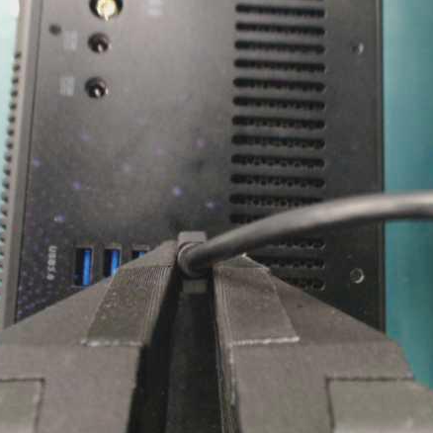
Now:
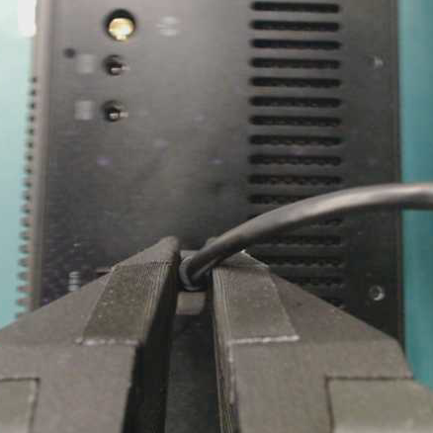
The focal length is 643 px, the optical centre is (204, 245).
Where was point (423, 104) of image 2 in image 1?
[412, 112]
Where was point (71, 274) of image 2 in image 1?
[51, 248]
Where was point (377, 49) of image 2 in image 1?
[361, 34]
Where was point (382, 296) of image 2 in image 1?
[363, 278]
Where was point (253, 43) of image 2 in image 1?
[238, 26]
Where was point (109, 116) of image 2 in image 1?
[93, 92]
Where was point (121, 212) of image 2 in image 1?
[101, 187]
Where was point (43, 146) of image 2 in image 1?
[27, 119]
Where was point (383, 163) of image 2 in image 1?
[366, 147]
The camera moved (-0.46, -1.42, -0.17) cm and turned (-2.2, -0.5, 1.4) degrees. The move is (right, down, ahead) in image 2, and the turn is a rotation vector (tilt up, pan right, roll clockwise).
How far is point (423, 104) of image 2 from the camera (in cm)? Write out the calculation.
Same point in image 1: (412, 112)
Lens distortion: small
Corrected for the turn = (412, 112) rotated by (2.2, 0.5, -1.4) degrees = (416, 80)
Parallax in y = 80 - 104 = -24 px
Pixels from centre = 80 - 245 = -165 px
Depth = (focal length · move down - pixels from centre · move ahead) / parallax = (643 · (-1.42) - (-165) · (-0.17)) / (-24) = (-913.06 - 28.05) / (-24) = -941.11 / (-24) = 39.2 cm
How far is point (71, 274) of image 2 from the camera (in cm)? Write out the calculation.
Same point in image 1: (51, 248)
Lens distortion: small
Corrected for the turn = (51, 248) rotated by (2.2, 0.5, -1.4) degrees = (57, 227)
Parallax in y = 227 - 274 = -47 px
Pixels from centre = 227 - 245 = -18 px
Depth = (focal length · move down - pixels from centre · move ahead) / parallax = (643 · (-1.42) - (-18) · (-0.17)) / (-47) = (-913.06 - 3.06) / (-47) = -916.12 / (-47) = 19.5 cm
